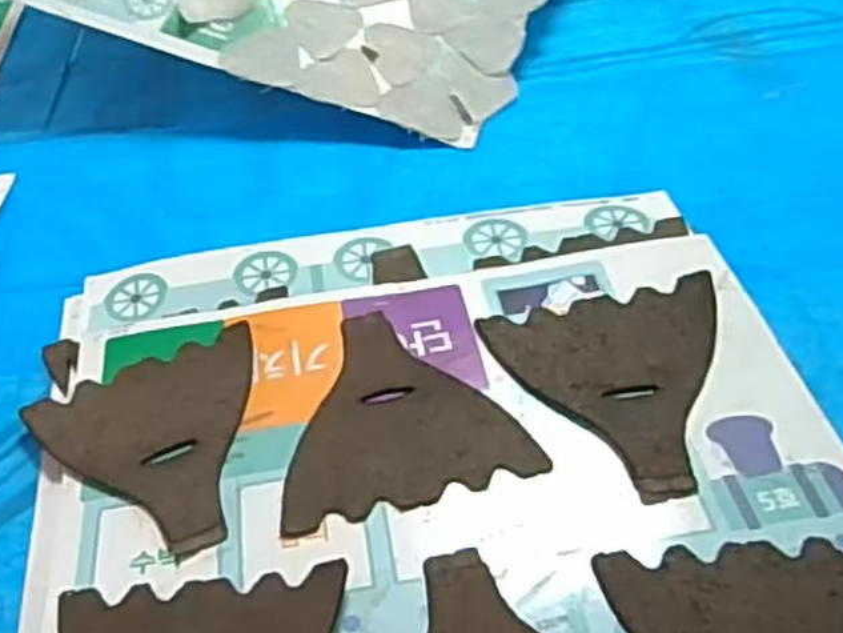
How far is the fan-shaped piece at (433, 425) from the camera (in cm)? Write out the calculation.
Opposite edges: (289, 464), (552, 464)
True size: about 14.1 cm
Apparent size = 552 - 289 = 263 px
Focal length: about 930 px
Depth = focal length * true size / apparent size = 930 * 14.1 / 263 = 49.9 cm
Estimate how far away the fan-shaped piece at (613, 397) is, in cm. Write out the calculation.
Opposite edges: (478, 333), (717, 333)
True size: about 12.5 cm
Apparent size = 717 - 478 = 239 px
Depth = focal length * true size / apparent size = 930 * 12.5 / 239 = 48.6 cm
